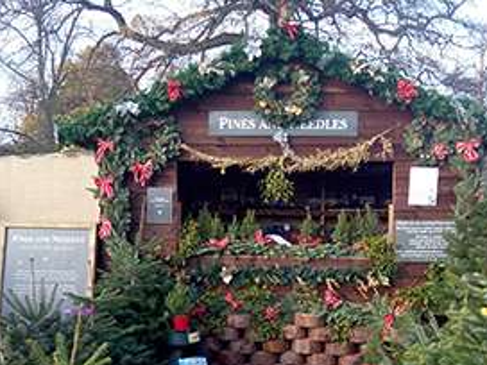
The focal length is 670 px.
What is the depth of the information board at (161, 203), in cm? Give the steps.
Edges: (159, 186), (159, 224)
Real size ≈ 37.5 cm
Size in the image = 224 − 186 = 38 px
Depth = focal length × real size / size in the image = 670 × 37.5 / 38 = 661.2 cm
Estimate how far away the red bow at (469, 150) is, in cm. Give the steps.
Edges: (454, 146), (480, 146)
Real size ≈ 23.5 cm
Size in the image = 480 − 454 = 26 px
Depth = focal length × real size / size in the image = 670 × 23.5 / 26 = 605.6 cm
